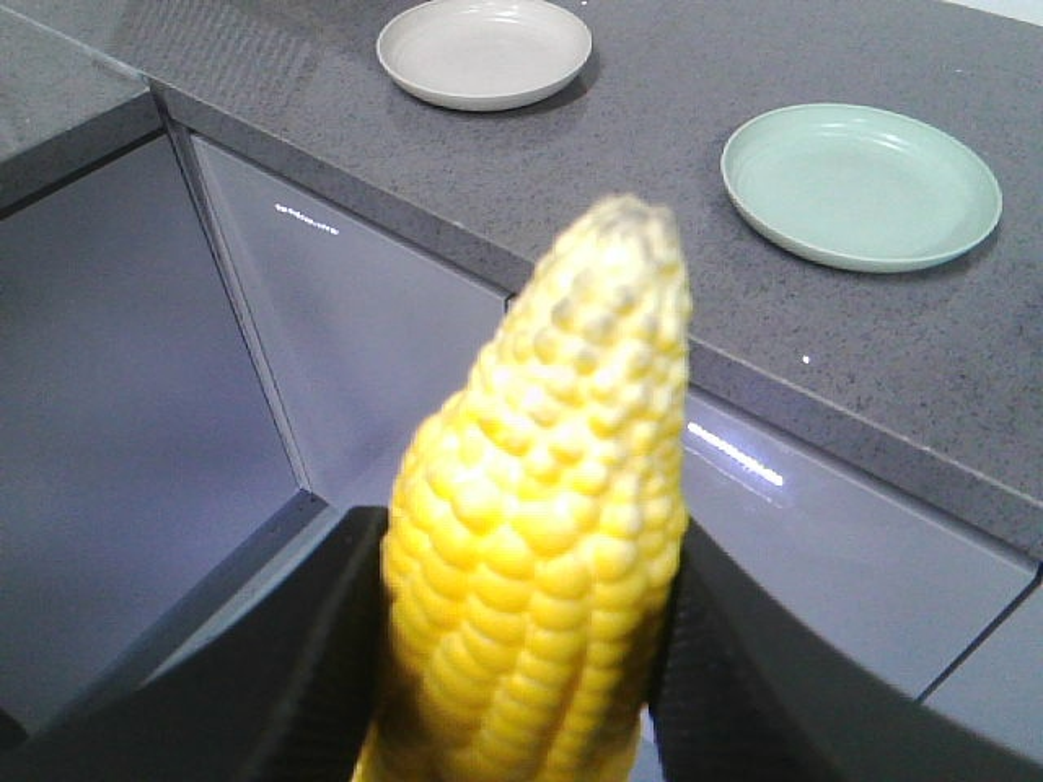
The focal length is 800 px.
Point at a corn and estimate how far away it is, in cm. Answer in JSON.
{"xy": [530, 549], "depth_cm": 9.1}
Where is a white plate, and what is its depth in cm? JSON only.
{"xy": [473, 56], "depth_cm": 78.1}
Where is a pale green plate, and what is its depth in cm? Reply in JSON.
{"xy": [859, 188], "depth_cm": 63.2}
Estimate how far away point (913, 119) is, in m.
0.656
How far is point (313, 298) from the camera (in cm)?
87.2
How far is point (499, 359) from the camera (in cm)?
9.6
